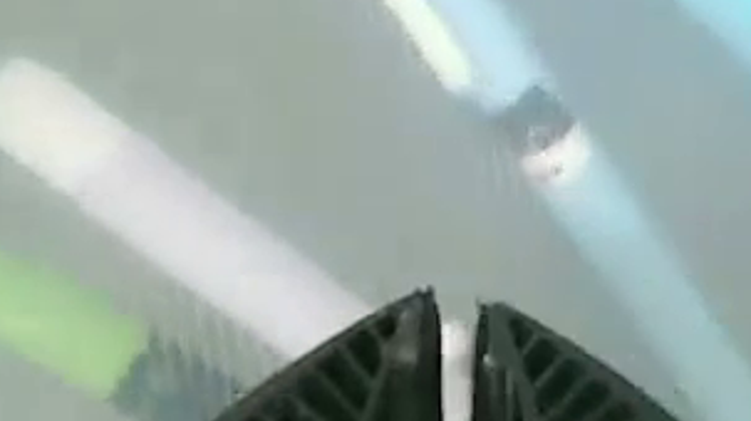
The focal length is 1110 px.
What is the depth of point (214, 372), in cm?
17.6
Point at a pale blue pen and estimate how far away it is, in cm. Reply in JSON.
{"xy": [479, 55], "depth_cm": 18.5}
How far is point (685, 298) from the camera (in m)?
0.19
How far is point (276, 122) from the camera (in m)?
0.18
